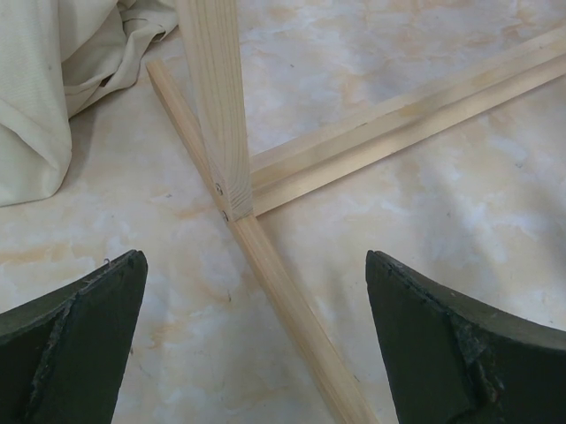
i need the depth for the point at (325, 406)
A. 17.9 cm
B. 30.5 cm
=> A
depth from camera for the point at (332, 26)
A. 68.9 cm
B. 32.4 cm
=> B
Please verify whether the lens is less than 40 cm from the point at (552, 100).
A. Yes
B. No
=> A
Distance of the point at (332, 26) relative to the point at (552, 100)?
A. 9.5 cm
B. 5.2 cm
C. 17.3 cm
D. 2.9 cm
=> C
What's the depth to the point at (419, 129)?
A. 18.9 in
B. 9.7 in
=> B
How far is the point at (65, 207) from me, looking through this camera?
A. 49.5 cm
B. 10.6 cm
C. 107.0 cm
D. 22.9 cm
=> D
